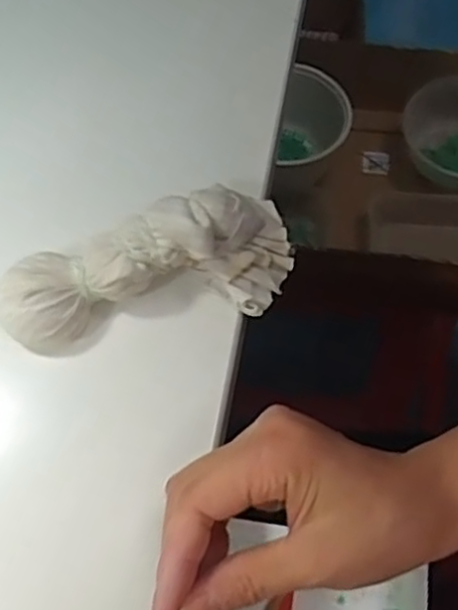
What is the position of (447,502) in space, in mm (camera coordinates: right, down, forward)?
(86, 77, 265)

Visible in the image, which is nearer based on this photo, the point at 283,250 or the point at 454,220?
the point at 283,250

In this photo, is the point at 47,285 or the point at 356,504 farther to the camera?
the point at 47,285

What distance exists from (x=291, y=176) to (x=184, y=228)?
1.198ft

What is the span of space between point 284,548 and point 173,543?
0.043 m

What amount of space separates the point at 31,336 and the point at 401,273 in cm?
35.5

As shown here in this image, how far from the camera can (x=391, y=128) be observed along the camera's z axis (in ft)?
2.561

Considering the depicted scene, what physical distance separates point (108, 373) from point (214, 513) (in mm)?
522

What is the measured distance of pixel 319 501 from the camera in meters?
0.255

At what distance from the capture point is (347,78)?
769mm

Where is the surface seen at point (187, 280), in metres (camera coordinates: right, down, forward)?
(-0.024, -0.014, 0.387)

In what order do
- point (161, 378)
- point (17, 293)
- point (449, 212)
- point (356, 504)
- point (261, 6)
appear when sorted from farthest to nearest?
point (161, 378)
point (449, 212)
point (261, 6)
point (17, 293)
point (356, 504)

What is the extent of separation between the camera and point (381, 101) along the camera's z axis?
2.605ft

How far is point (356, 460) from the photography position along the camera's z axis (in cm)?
26.3

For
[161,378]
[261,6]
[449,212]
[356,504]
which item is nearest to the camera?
[356,504]

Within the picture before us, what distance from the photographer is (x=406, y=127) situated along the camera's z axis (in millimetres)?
747

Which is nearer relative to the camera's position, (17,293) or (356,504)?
(356,504)

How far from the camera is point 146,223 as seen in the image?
35.8 cm

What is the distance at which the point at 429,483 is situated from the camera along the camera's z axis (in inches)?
10.45

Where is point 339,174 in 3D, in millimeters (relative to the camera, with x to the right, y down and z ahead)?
(115, -137, 697)

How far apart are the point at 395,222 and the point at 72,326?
17.82 inches

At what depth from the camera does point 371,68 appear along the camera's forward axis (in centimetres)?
74.9

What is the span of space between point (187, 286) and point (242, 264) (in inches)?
1.43
